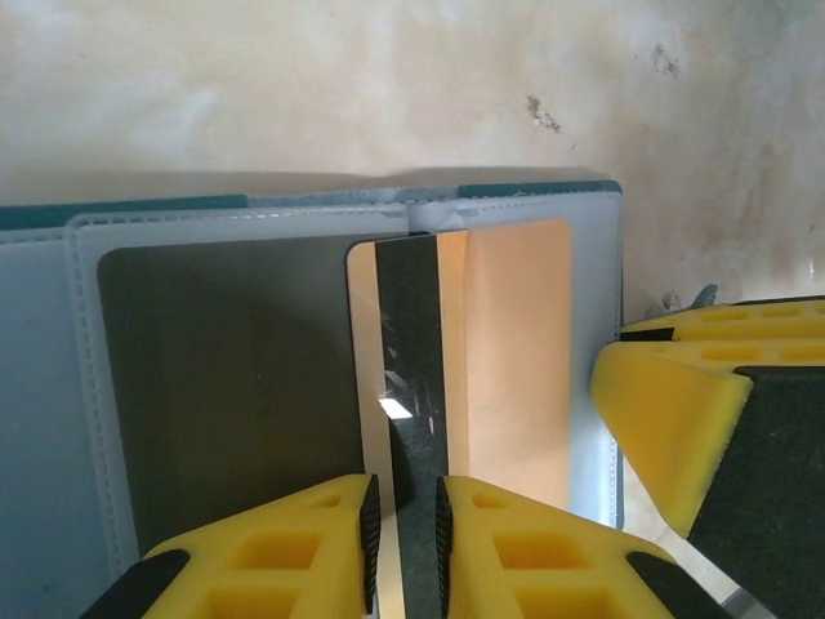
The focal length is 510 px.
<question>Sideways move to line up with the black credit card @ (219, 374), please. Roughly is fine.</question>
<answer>Left: 3 centimeters.</answer>
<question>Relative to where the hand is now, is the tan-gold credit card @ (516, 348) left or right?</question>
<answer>Right.</answer>
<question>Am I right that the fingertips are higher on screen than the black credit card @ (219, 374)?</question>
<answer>No.</answer>
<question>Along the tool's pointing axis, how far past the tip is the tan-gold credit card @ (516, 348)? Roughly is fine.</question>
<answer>3 centimeters.</answer>
